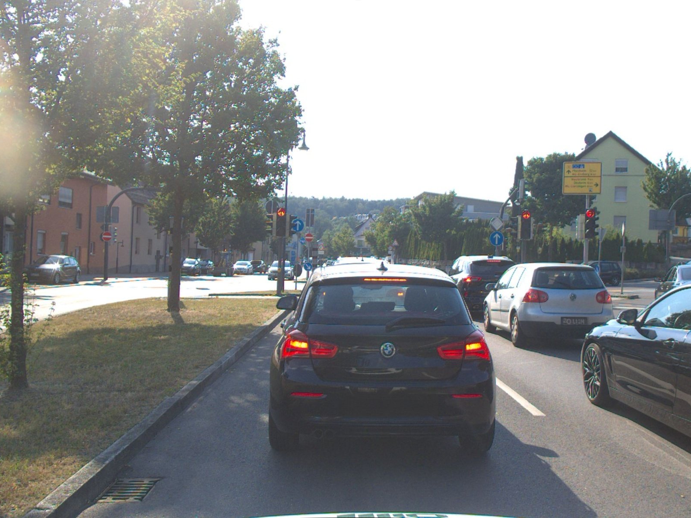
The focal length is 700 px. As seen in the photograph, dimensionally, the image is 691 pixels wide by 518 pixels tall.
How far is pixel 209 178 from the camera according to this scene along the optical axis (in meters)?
16.8

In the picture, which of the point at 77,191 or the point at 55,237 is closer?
the point at 55,237

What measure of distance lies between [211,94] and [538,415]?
534 inches

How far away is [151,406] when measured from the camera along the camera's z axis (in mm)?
6530

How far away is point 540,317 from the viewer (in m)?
12.0

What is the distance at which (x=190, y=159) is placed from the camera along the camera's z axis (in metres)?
15.4

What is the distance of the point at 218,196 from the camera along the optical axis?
1612 cm

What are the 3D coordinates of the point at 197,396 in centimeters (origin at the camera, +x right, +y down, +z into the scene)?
(-157, 138, 740)

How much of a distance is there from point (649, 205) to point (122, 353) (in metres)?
57.3

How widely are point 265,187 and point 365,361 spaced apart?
13.0m

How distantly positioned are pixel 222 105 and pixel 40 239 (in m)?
34.6

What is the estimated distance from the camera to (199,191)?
15.5m

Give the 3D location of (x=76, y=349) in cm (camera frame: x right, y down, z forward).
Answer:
(-402, 128, 1048)

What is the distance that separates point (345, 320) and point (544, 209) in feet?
164

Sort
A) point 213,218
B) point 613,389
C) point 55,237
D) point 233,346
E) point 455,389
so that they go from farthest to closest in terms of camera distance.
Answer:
1. point 213,218
2. point 55,237
3. point 233,346
4. point 613,389
5. point 455,389

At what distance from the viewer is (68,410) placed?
6282 millimetres

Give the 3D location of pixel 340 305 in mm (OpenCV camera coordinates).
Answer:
(-36, 349, 5493)

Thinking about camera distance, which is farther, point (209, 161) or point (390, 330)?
point (209, 161)

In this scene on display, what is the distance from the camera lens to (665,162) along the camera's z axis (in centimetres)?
5867

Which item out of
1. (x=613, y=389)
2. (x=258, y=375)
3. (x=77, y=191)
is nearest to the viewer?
(x=613, y=389)

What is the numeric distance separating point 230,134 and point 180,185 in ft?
8.23

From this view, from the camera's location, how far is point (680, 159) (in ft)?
194

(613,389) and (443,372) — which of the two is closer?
(443,372)
